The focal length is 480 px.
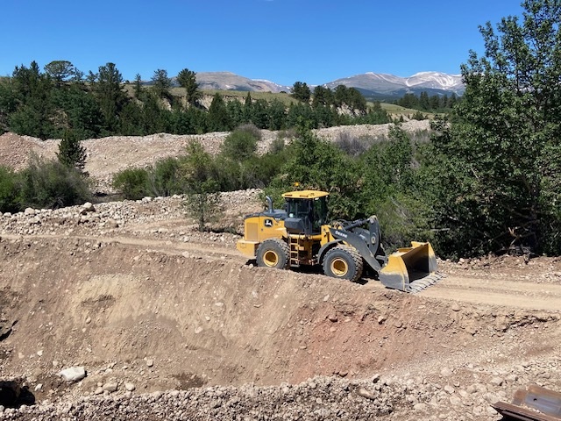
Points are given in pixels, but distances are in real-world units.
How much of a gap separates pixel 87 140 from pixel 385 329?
37.8 metres

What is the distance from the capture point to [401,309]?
32.3ft

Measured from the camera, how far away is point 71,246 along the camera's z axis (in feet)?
46.2

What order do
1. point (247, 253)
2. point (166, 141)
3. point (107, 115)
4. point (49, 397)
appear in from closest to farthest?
point (49, 397) < point (247, 253) < point (166, 141) < point (107, 115)

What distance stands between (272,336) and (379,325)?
2330 mm

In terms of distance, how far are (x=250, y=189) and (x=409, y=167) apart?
28.4 ft

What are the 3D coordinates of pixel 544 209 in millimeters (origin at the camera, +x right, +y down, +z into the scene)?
(6555, -33, 11992)

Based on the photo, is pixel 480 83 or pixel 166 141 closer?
pixel 480 83

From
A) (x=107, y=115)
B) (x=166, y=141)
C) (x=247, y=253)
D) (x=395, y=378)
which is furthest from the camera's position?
(x=107, y=115)

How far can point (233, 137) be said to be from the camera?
3459cm

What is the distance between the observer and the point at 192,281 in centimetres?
1229

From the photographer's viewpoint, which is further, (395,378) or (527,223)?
(527,223)

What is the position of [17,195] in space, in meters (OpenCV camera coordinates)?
(-11.88, -0.69, 21.80)

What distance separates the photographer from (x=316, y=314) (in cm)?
1038

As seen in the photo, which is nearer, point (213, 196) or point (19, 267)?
point (19, 267)

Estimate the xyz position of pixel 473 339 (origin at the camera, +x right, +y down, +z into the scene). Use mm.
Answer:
(3639, 2434, 9102)

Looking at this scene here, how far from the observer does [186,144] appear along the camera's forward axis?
39.3 metres

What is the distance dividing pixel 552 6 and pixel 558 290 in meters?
6.87

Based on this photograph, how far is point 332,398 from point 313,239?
181 inches

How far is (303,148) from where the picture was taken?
1680cm

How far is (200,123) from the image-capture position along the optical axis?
2024 inches

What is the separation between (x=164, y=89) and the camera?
233 feet

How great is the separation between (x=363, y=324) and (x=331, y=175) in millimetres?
7380
